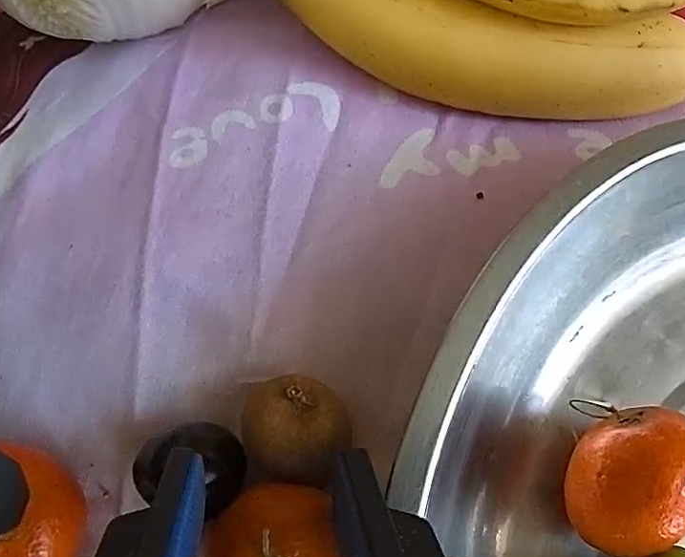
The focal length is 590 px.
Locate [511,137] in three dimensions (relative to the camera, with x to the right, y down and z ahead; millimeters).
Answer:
(55, -45, 179)

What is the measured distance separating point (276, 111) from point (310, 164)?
0.074 feet

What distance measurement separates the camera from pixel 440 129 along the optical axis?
18.0 centimetres

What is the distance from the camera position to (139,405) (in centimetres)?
14.9

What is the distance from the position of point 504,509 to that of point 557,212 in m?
0.073

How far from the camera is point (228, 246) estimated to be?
16.5 cm

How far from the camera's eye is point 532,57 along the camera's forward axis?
16.4 centimetres

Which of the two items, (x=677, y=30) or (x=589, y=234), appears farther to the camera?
(x=677, y=30)

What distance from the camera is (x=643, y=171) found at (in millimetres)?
136

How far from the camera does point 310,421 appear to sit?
0.431 feet

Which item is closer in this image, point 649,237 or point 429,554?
point 429,554

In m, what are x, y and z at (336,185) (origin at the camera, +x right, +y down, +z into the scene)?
(-0.001, -0.027, 0.172)

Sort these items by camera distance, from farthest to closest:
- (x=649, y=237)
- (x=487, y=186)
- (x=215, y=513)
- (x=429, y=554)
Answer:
1. (x=487, y=186)
2. (x=649, y=237)
3. (x=215, y=513)
4. (x=429, y=554)

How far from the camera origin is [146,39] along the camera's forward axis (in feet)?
0.653

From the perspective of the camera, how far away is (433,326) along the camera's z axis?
15.5 centimetres

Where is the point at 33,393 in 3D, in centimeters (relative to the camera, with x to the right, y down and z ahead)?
(-8.9, 3.3, 15.1)

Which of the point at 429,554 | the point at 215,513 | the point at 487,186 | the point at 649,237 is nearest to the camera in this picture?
the point at 429,554

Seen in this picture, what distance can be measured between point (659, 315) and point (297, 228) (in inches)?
4.28

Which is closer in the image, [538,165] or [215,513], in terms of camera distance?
[215,513]

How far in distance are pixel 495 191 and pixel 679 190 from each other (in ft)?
0.182

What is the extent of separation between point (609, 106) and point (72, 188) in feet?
0.586

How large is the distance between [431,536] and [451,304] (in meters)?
0.075

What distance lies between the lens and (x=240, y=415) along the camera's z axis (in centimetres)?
14.8
